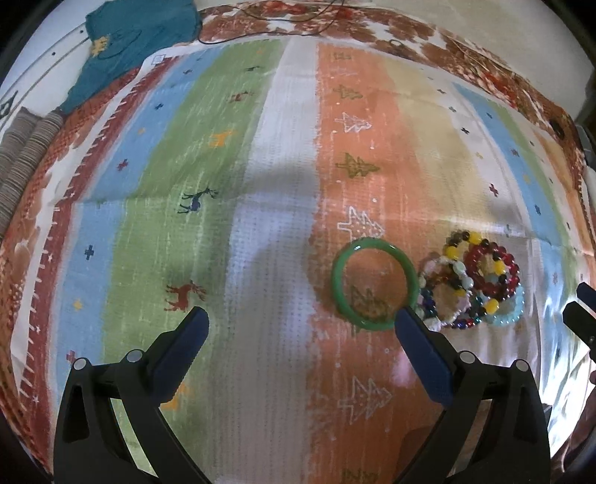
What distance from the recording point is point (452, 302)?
0.165 metres

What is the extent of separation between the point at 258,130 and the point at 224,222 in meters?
0.111

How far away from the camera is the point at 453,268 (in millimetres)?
164

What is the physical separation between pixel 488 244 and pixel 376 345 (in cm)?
15.4

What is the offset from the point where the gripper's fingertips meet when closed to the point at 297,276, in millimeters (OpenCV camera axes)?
(-3, -12, 36)

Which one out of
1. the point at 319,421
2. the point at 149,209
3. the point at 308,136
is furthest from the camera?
the point at 308,136

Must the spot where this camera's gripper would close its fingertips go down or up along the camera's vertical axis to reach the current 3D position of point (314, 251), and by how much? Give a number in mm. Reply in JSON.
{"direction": "up", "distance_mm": 30}

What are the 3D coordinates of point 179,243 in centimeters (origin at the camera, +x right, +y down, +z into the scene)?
(-10.0, -0.2, 16.8)

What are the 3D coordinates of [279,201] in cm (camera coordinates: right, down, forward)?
(-1.8, -3.6, 18.6)

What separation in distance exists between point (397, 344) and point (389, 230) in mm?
95

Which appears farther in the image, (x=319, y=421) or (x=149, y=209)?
(x=149, y=209)

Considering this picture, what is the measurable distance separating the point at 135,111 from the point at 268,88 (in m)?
0.219

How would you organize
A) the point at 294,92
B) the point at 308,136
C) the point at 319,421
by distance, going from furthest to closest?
the point at 294,92
the point at 308,136
the point at 319,421

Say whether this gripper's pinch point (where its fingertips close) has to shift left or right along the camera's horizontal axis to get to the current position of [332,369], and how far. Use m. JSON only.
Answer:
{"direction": "right", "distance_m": 0.022}

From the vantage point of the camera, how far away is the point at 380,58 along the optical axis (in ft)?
1.057

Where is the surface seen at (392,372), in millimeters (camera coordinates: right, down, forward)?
(68, 95, 143)

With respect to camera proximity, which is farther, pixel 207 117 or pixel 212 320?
pixel 207 117

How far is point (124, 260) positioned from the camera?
0.525 feet

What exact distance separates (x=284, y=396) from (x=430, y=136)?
318 mm

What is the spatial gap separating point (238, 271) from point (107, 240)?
148 mm

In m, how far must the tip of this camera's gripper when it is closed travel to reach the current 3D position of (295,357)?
0.044

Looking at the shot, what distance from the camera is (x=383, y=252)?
0.180 m

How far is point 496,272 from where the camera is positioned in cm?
16.9

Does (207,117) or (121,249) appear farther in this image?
(207,117)

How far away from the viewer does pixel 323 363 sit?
143mm

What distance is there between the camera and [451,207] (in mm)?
197

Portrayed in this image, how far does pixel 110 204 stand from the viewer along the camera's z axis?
17.9cm
